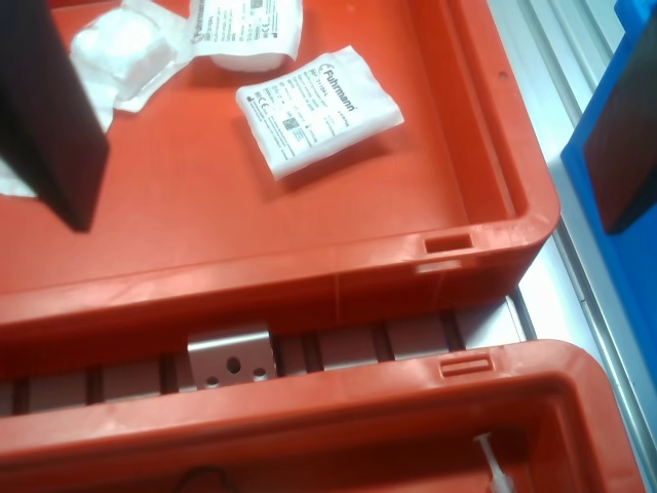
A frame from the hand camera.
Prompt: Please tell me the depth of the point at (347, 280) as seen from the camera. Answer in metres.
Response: About 0.29m

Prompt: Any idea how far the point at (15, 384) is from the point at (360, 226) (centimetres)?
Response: About 21cm

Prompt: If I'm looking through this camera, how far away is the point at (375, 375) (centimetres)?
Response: About 26cm

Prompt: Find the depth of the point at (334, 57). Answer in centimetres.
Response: About 40cm

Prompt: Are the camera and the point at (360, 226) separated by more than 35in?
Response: No

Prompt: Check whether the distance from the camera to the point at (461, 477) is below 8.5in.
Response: No

